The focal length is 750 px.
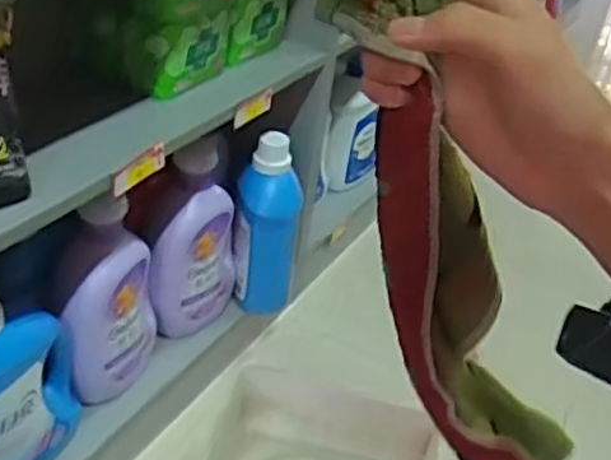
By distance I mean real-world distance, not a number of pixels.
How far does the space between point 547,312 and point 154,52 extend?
644 mm

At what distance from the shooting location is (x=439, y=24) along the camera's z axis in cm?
32.4

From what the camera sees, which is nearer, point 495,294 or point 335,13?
point 335,13

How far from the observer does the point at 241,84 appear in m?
1.121

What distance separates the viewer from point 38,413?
2.959ft

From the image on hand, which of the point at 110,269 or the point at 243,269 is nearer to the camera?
the point at 110,269

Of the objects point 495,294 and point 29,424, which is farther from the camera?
point 29,424

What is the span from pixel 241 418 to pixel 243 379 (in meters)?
0.063

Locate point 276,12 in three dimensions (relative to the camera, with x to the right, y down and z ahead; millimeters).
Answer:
(-43, -328, 1126)

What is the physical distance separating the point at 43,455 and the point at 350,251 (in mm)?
642

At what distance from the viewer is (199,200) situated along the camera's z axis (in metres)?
1.110

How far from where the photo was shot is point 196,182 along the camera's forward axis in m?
1.115

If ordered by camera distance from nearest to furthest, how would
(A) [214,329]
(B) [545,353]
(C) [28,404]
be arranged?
(C) [28,404] < (B) [545,353] < (A) [214,329]

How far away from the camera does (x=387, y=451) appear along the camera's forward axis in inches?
45.54

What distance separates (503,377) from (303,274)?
51.7cm

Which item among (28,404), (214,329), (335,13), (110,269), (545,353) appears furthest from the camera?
(214,329)

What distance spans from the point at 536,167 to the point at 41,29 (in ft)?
2.786

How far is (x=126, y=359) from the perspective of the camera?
40.79 inches

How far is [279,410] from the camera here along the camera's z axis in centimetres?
114.2

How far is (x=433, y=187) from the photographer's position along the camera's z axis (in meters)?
0.404

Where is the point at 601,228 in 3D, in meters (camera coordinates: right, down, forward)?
(0.141, -0.001, 0.364)

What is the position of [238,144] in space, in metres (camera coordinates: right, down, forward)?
(-0.103, -0.132, 1.155)

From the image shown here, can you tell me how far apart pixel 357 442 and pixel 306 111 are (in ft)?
2.023
